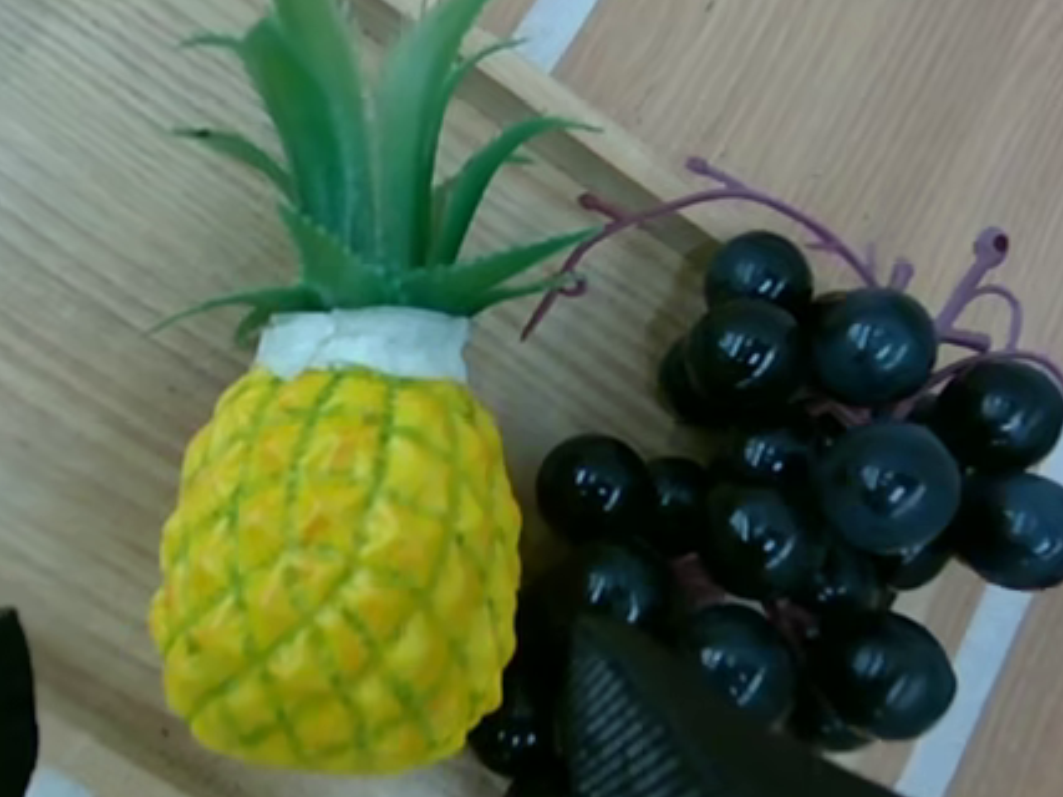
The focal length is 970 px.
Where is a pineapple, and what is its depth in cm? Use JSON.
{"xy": [339, 544], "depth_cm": 13.7}
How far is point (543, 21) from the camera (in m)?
0.222
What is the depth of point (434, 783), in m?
0.192
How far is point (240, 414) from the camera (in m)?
0.149
